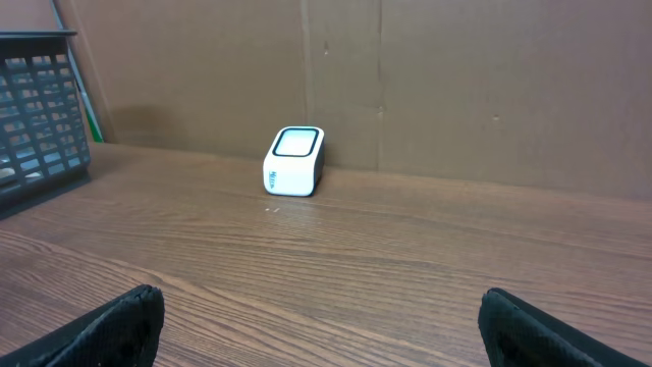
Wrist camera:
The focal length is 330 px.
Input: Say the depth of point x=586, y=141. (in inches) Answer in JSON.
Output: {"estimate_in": 19.7}
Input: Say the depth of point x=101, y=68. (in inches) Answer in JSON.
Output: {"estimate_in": 33.6}
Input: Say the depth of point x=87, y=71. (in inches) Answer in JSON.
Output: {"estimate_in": 34.6}
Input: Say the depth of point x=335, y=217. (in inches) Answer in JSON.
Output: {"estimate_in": 19.7}
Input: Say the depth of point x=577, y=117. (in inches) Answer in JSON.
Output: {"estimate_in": 19.4}
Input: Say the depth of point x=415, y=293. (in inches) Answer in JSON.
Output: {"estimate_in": 13.8}
